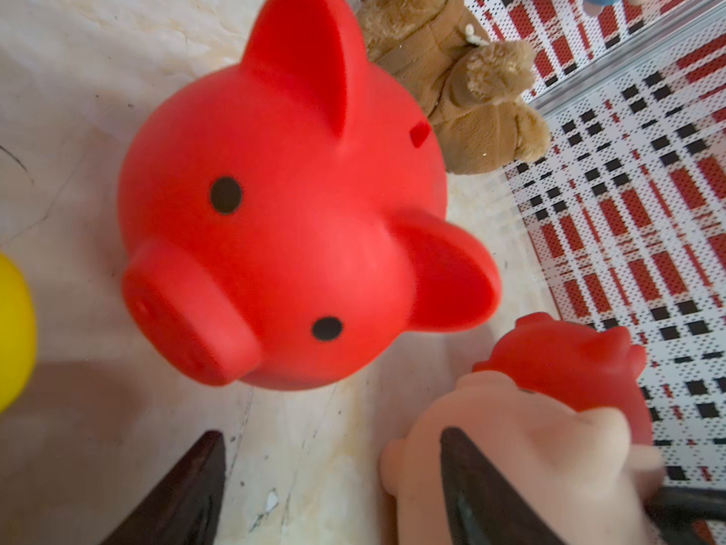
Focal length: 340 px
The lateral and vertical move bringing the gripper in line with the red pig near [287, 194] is 0.4 in to the left and 2.6 in up.
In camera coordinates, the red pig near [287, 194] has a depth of 2.9 in.
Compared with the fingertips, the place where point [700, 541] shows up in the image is lower.
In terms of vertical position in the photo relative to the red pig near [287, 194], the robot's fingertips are further down.
